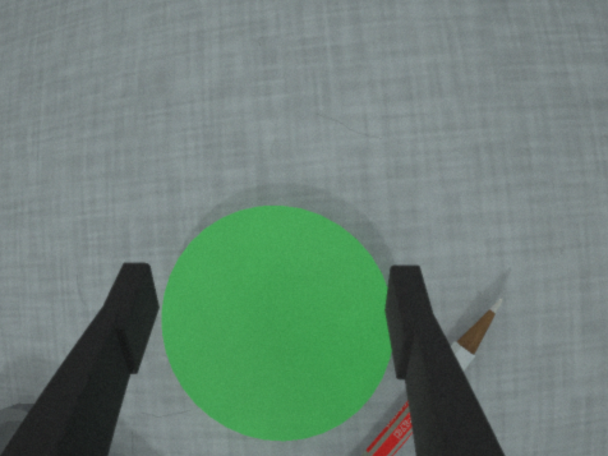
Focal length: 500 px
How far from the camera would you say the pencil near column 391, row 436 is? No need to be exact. around 170mm
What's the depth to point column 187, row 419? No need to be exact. around 193mm
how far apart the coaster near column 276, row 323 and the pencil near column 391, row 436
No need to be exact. around 59mm
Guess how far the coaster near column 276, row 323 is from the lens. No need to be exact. around 185mm
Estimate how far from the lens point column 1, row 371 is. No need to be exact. around 211mm
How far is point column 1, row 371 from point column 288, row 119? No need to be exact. around 183mm
